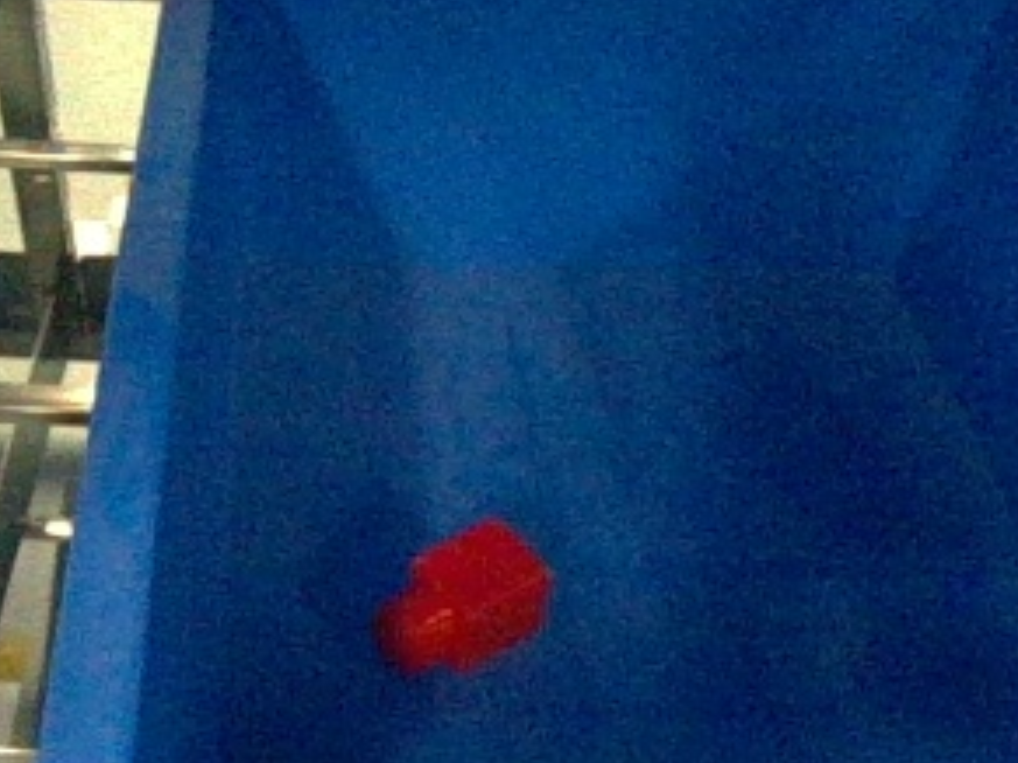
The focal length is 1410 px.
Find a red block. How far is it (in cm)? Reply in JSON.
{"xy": [467, 603], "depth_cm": 46.4}
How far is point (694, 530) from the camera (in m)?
0.542
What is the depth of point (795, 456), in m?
0.577
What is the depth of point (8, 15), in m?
1.039
